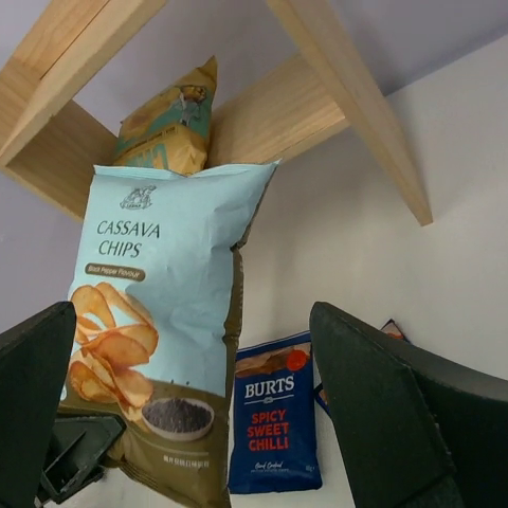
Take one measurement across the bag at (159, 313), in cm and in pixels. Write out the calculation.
Actual size ≈ 23.8 cm
Endpoints: (137, 481), (179, 174)
Size in the image = sqrt((179 - 137)^2 + (481 - 174)^2) = 310 px
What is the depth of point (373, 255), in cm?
57.8
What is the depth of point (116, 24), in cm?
39.5
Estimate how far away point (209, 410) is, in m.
0.29
